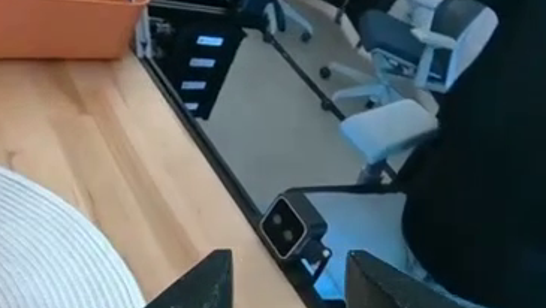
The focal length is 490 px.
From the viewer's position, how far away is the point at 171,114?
543 millimetres

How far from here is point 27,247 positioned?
33.2 cm

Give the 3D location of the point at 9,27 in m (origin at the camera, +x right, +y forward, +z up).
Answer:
(-0.258, 0.467, 0.124)

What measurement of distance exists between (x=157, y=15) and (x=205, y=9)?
85mm

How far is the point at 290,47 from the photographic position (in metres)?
3.410

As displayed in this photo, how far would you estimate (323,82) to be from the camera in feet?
10.389

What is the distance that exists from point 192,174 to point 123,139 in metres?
0.076

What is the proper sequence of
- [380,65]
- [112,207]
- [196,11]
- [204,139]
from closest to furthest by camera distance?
1. [112,207]
2. [204,139]
3. [196,11]
4. [380,65]

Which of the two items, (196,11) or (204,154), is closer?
(204,154)

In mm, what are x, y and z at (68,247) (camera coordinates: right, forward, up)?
(-152, 347, -69)

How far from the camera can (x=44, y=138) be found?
1.407 ft

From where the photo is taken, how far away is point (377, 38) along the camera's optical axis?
109.10 inches

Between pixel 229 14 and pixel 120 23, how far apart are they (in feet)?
0.927

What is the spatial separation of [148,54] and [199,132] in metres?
0.153

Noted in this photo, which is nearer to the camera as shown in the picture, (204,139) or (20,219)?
(20,219)

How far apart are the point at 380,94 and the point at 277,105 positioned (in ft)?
2.525

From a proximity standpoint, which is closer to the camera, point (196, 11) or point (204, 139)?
point (204, 139)

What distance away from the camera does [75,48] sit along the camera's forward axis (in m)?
0.531

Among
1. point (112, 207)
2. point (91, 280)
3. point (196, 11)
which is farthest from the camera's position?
point (196, 11)

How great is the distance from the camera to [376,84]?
3179 mm

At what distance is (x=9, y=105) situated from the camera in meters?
0.444

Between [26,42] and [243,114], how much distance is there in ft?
6.424

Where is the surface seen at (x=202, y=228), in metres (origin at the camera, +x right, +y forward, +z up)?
(-0.063, 0.424, -0.066)
